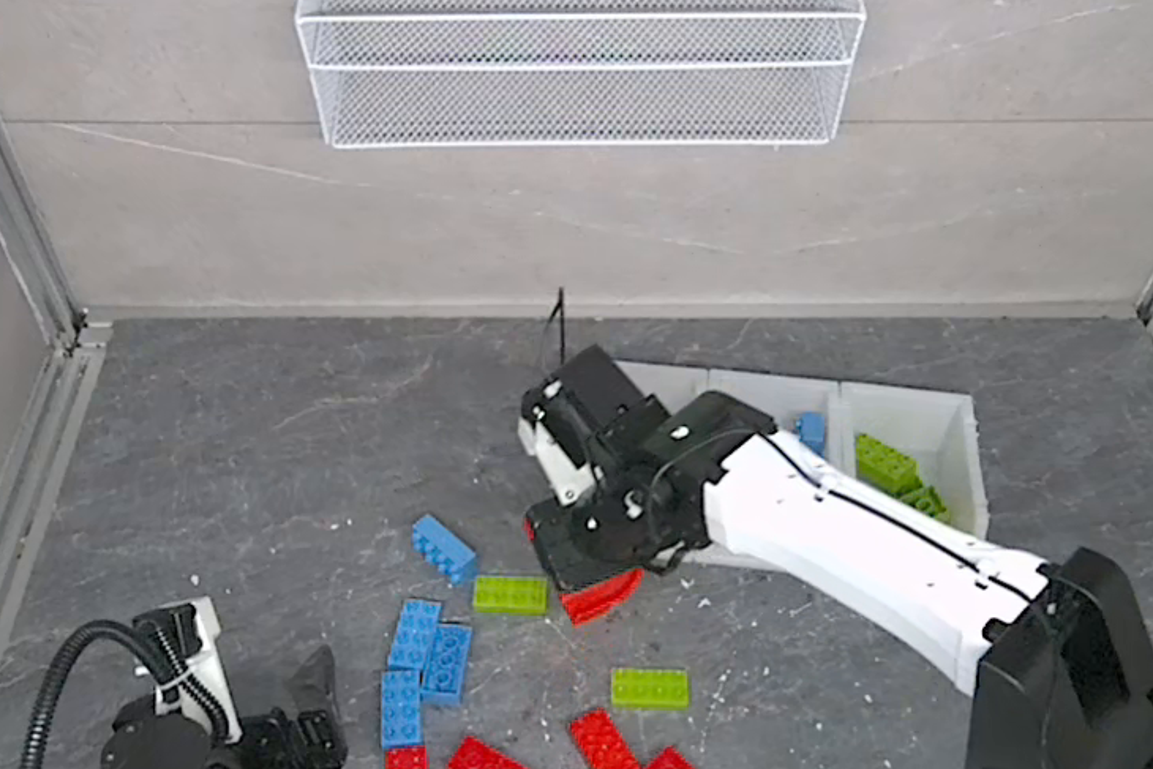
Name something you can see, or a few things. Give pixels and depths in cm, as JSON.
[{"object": "red lego brick", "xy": [597, 736], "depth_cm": 91.1}, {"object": "blue lego brick", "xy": [403, 686], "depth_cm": 93.9}, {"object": "blue lego brick", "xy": [450, 555], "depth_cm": 101.1}, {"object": "black corrugated cable hose", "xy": [119, 627], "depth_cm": 62.6}]
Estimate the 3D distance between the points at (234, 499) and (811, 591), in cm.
53.7
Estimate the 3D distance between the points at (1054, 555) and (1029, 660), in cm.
59.1
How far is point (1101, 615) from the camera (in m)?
0.536
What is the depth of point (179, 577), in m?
1.029
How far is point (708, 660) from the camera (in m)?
0.975
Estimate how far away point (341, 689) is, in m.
0.950
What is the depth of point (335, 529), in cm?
106.4
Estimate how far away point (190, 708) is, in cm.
68.4
